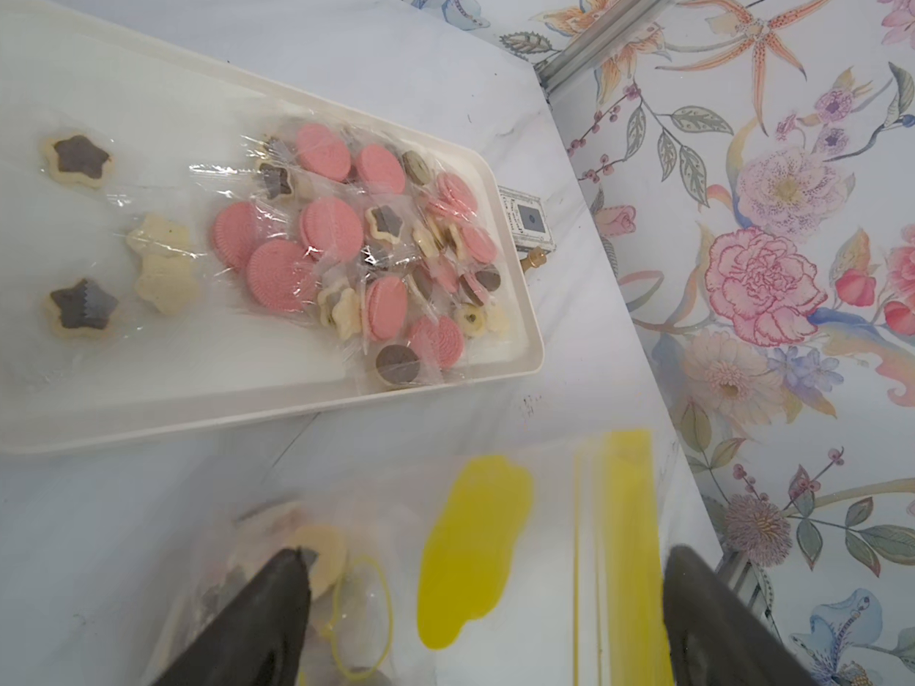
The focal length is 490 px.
Input: Bucketing x into two bins where bin 0 is the left half, which does the part of the tray at pixel column 19, row 417 fall in, column 0 or column 1?
Output: column 0
Input: In the camera view, is neither 'the gripper is right of the cookies' nor 'the cookies is left of the gripper' false?
Output: yes
Input: Turning the photo 90 degrees so its left edge becomes the bottom, would the cookies be below or above the gripper?
Output: below
Input: To slide the tray at pixel column 19, row 417 away from the centre of the photo, which side of it should you push on, left or right?
Output: right
